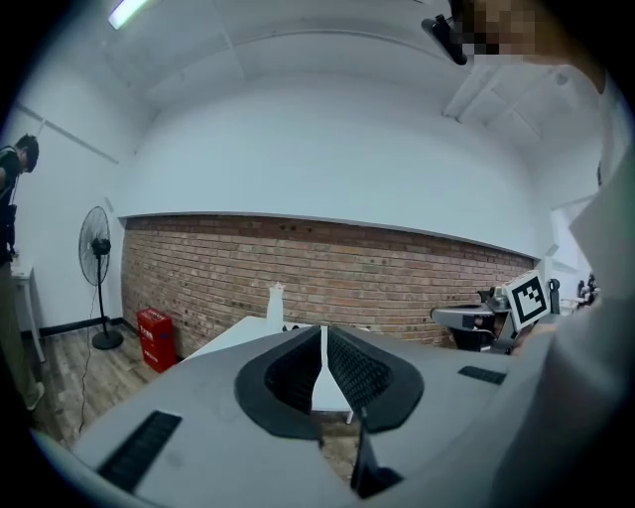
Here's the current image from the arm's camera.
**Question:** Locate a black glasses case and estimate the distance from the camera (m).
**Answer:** Not in the image.

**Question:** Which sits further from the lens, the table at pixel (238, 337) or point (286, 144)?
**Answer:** Point (286, 144).

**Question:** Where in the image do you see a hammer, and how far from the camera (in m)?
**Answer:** Hammer not found.

